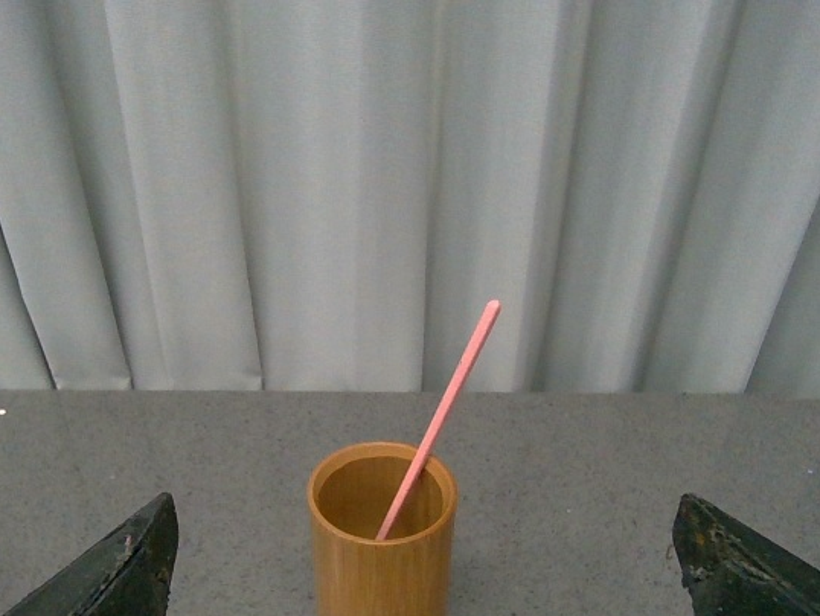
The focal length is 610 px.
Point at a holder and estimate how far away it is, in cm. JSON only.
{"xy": [381, 612], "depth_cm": 31.8}
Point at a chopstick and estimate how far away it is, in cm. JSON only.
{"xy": [439, 420], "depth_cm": 33.8}
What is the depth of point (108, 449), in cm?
55.9
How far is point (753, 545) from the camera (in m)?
0.085
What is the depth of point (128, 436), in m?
0.575
